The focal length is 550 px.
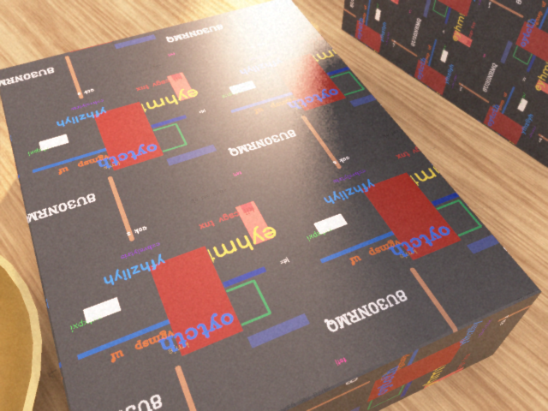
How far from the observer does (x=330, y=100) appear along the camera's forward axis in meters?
0.26

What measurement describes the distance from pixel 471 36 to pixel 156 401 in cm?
25.6

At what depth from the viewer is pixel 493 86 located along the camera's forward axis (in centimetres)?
31.3

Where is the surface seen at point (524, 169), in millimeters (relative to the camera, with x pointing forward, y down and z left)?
(312, -21, -143)

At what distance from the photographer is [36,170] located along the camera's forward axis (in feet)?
0.76

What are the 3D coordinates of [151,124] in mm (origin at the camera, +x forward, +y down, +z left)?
(251, -37, 56)

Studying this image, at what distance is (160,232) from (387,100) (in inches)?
7.67

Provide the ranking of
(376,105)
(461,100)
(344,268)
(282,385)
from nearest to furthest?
(282,385) < (344,268) < (376,105) < (461,100)

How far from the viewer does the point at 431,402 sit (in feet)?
0.76

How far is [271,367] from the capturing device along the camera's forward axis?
179 millimetres

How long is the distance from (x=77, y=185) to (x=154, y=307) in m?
0.07

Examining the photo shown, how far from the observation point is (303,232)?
21.3 centimetres

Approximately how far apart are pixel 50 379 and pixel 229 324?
0.328ft

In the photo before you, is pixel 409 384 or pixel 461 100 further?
pixel 461 100

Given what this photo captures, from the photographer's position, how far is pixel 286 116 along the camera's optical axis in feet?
0.83

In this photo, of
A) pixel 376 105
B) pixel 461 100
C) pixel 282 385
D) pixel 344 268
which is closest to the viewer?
pixel 282 385

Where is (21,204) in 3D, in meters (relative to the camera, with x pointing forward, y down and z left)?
(0.296, -0.001, 0.137)

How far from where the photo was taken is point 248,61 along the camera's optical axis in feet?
0.92

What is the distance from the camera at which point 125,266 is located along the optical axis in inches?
8.00

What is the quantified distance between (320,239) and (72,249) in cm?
9.5

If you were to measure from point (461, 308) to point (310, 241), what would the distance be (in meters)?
0.06

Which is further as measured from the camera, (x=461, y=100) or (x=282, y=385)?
(x=461, y=100)
